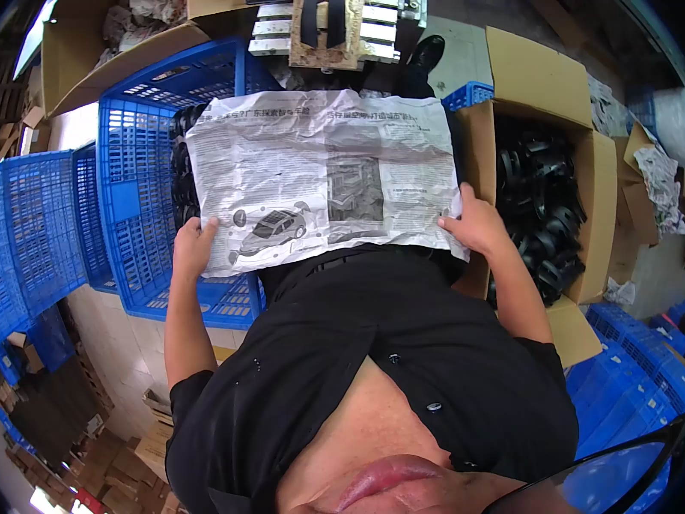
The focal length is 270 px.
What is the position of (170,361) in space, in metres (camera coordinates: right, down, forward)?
(-0.287, 0.175, 0.350)

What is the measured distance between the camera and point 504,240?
367 mm

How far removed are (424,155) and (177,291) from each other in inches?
20.46

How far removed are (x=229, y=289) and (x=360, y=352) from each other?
0.620 m

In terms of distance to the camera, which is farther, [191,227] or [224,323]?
[224,323]

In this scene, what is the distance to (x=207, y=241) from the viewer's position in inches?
17.89

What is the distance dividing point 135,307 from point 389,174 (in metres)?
0.780

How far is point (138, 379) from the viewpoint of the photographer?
1541 millimetres

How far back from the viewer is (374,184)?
468 millimetres

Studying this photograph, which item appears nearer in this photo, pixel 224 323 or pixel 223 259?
pixel 223 259

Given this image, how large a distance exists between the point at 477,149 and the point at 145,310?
37.04 inches

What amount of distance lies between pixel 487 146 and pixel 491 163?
35 millimetres

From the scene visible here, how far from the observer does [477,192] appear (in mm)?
507

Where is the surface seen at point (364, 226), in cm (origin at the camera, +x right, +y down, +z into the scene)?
(3.9, -5.4, 46.3)

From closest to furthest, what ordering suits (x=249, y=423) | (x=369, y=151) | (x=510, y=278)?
1. (x=249, y=423)
2. (x=510, y=278)
3. (x=369, y=151)

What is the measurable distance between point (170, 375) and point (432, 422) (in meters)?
0.411

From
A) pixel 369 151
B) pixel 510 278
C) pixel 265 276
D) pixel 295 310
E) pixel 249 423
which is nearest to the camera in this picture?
pixel 249 423

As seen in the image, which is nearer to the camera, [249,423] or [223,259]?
[249,423]

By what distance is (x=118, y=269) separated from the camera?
1.792 ft

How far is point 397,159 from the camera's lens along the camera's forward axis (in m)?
0.469

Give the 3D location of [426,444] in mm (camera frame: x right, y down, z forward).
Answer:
(62, 135, 149)

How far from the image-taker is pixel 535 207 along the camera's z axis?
0.546 meters

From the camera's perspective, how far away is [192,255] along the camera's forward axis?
0.421 meters
